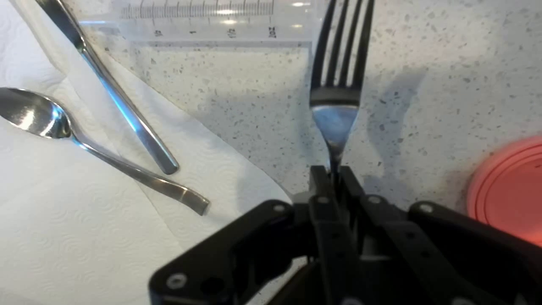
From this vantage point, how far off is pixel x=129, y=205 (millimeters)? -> Looks like 288 mm.
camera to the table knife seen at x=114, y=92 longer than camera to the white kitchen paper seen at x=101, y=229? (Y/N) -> N
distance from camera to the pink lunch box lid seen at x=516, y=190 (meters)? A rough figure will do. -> Close to 0.21 m.
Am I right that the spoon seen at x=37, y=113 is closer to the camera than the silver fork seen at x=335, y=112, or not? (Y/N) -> N
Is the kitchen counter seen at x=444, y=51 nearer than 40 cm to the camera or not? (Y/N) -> Y
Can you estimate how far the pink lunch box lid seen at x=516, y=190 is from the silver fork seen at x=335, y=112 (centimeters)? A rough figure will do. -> roughly 15 cm
